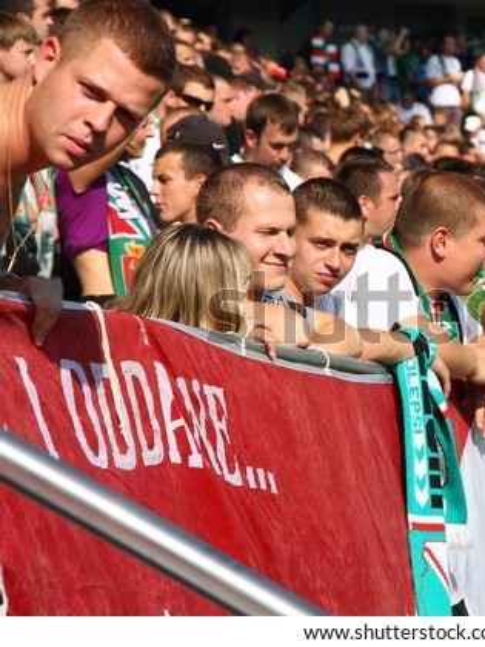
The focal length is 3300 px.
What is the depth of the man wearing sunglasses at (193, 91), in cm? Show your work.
Opposite edges: (167, 93), (214, 99)
Actual size ~ 24.2 cm
Size in the image = sqrt((214 - 167)**2 + (99 - 93)**2) = 47 px
Distance = focal length * actual size / size in the image = 3300 * 24.2 / 47 = 1699.1 cm
